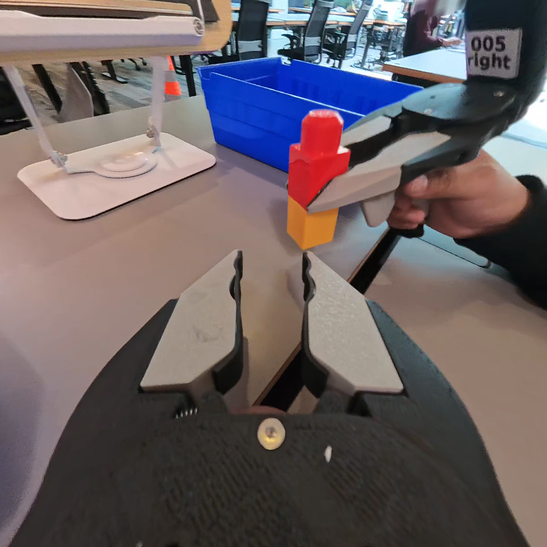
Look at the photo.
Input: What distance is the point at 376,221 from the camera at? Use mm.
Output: Approximately 194 millimetres.
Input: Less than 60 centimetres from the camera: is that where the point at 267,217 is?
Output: Yes.
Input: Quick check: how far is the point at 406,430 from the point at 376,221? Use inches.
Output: Approximately 7 inches.
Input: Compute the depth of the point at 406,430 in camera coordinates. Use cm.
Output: Approximately 5 centimetres.
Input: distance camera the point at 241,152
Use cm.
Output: Approximately 39 centimetres.
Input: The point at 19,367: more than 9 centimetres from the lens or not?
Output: Yes.
